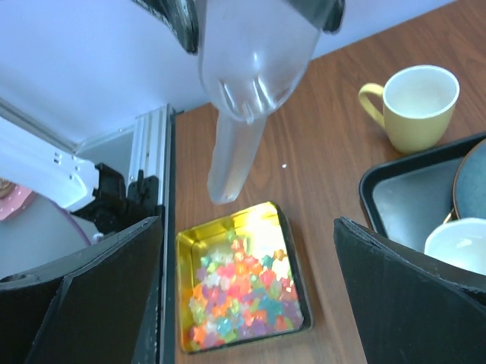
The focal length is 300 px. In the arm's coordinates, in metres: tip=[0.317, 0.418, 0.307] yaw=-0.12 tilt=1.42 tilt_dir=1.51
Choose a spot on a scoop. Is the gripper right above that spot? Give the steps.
Scoop: pixel (254, 53)
Going straight down, the gripper lands at: (330, 307)
Error right in the picture: about 0.024 m (measured in the arm's xy plane; from this camera angle, the point appears left of the landing spot)
Error up in the picture: about 0.056 m
Picture right, in the arm's axes = (cos(yaw), sin(yaw)) = (cos(-0.12), sin(-0.12)) = (0.993, -0.120)
Picture up, in the arm's axes = (-sin(yaw), cos(yaw)) = (0.120, 0.993)
Move = error right * picture right + error up * picture up = 0.024 * (0.993, -0.120) + 0.056 * (0.120, 0.993) = (0.031, 0.053) m
Target = tip + move = (0.317, 0.418) + (0.031, 0.053) = (0.348, 0.471) m
Distance to move = sqrt(0.031^2 + 0.053^2) = 0.061 m
Lined up (within 0.02 m)? 0.061 >= 0.02, so no
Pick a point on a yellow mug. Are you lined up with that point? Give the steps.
Yellow mug: pixel (415, 105)
Going straight down, the gripper lands at: (330, 307)
Error right in the picture: about 0.154 m
Error up in the picture: about 0.235 m
Picture right, in the arm's axes = (cos(yaw), sin(yaw)) = (cos(-0.12), sin(-0.12)) = (0.993, -0.120)
Picture up, in the arm's axes = (-sin(yaw), cos(yaw)) = (0.120, 0.993)
Move = error right * picture right + error up * picture up = 0.154 * (0.993, -0.120) + 0.235 * (0.120, 0.993) = (0.181, 0.215) m
Target = tip + move = (0.317, 0.418) + (0.181, 0.215) = (0.498, 0.633) m
Distance to move = sqrt(0.181^2 + 0.215^2) = 0.281 m
Lined up (within 0.02 m)? 0.281 >= 0.02, so no
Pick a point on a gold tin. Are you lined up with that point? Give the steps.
Gold tin: pixel (239, 291)
Going straight down, the gripper lands at: (330, 307)
Error right in the picture: about -0.122 m
Error up in the picture: about 0.027 m
Picture right, in the arm's axes = (cos(yaw), sin(yaw)) = (cos(-0.12), sin(-0.12)) = (0.993, -0.120)
Picture up, in the arm's axes = (-sin(yaw), cos(yaw)) = (0.120, 0.993)
Move = error right * picture right + error up * picture up = -0.122 * (0.993, -0.120) + 0.027 * (0.120, 0.993) = (-0.118, 0.041) m
Target = tip + move = (0.317, 0.418) + (-0.118, 0.041) = (0.199, 0.459) m
Distance to move = sqrt((-0.118)^2 + 0.041^2) = 0.125 m
Lined up (within 0.02 m)? 0.125 >= 0.02, so no
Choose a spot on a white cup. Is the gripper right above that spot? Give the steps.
White cup: pixel (459, 243)
Going straight down, the gripper lands at: (330, 307)
Error right in the picture: about 0.135 m
Error up in the picture: about 0.031 m
Picture right, in the arm's axes = (cos(yaw), sin(yaw)) = (cos(-0.12), sin(-0.12)) = (0.993, -0.120)
Picture up, in the arm's axes = (-sin(yaw), cos(yaw)) = (0.120, 0.993)
Move = error right * picture right + error up * picture up = 0.135 * (0.993, -0.120) + 0.031 * (0.120, 0.993) = (0.138, 0.015) m
Target = tip + move = (0.317, 0.418) + (0.138, 0.015) = (0.455, 0.433) m
Distance to move = sqrt(0.138^2 + 0.015^2) = 0.139 m
Lined up (within 0.02 m)? 0.139 >= 0.02, so no
